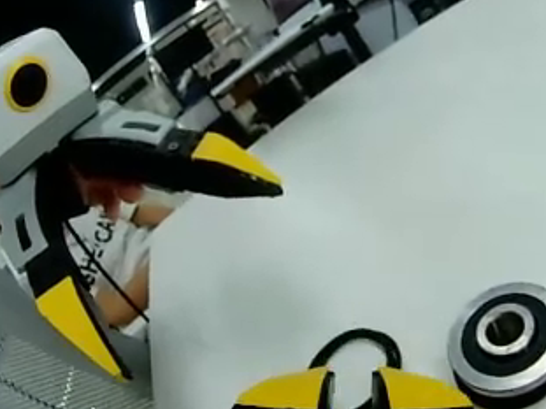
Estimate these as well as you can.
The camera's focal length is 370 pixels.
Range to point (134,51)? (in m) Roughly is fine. 4.44 metres
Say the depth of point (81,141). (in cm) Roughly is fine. 19 centimetres
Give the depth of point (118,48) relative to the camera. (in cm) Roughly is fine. 441 centimetres
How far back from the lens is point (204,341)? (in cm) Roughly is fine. 24 centimetres
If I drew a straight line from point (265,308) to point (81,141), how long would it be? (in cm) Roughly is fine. 15 centimetres
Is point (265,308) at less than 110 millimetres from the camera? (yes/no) no
